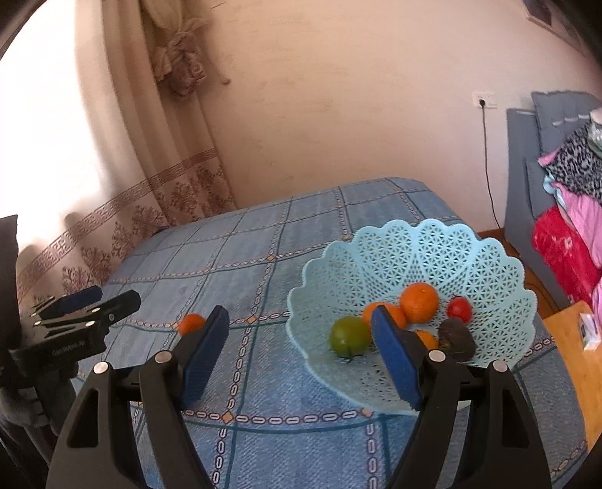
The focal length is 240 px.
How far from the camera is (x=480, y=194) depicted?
110.3 cm

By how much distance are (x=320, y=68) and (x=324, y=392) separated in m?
1.23

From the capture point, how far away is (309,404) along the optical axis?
16.7 centimetres

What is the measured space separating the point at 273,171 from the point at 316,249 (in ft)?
3.16

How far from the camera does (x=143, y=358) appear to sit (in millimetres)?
248

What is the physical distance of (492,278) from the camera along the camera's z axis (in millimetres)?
173

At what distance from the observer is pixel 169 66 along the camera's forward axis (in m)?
0.71

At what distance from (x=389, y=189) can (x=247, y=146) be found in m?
0.92

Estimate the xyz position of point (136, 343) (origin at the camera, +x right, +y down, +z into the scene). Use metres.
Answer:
(-0.252, 0.151, 0.273)

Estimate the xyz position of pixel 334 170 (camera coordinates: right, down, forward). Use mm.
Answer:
(177, -383, 1182)

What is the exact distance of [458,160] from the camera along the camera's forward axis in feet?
3.39

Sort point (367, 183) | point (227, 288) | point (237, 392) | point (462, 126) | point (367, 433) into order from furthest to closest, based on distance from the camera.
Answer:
point (462, 126) → point (367, 183) → point (227, 288) → point (237, 392) → point (367, 433)

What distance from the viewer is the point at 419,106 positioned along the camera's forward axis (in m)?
0.94

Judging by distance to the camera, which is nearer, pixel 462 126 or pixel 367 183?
pixel 367 183

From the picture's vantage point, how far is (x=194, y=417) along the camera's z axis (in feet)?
0.56

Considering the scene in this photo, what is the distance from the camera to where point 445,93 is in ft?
2.84

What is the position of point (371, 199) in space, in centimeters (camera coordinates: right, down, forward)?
(14.2, -9.1, 45.8)

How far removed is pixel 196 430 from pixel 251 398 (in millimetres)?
69

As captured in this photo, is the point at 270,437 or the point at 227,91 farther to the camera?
the point at 227,91

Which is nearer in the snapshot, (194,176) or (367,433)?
(367,433)

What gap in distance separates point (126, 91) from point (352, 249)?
946mm

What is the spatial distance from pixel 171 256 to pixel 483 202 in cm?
159.3

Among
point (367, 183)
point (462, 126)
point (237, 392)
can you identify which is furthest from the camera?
point (462, 126)
